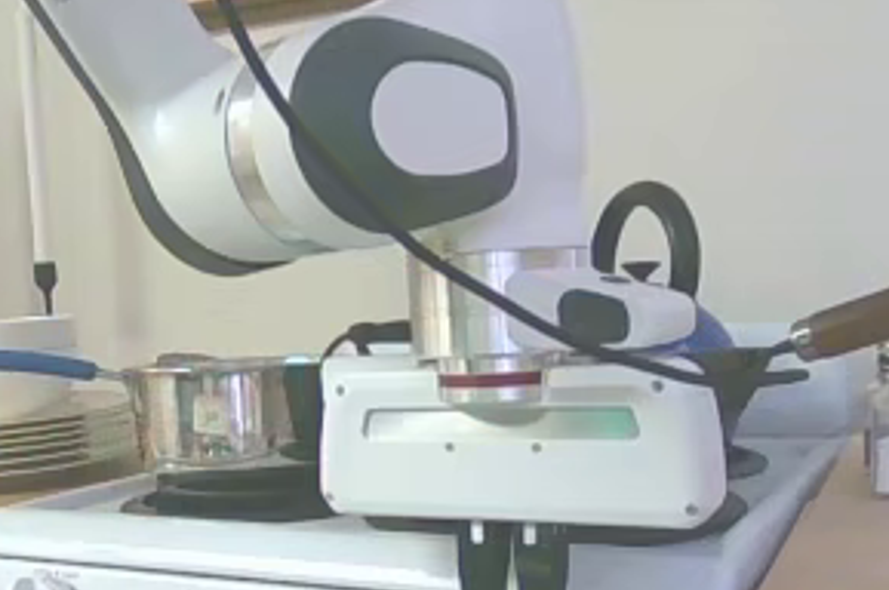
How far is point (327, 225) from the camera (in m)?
0.48
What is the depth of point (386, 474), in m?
0.60
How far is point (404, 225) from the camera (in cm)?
48.5
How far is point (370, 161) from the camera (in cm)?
46.4
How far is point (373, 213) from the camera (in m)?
0.47
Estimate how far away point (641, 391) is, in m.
0.52
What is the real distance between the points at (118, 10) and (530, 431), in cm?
26.0
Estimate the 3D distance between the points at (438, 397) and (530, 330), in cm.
6.9
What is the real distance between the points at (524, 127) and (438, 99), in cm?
6.3
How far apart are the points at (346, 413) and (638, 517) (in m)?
0.16
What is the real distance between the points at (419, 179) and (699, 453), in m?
0.17
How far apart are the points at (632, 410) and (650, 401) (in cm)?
1.3
